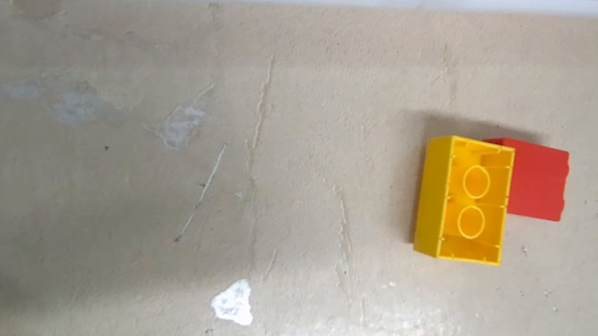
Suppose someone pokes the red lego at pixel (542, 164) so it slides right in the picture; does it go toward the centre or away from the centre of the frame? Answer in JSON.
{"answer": "away from the centre"}
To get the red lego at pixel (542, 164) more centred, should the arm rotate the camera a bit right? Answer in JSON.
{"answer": "yes"}
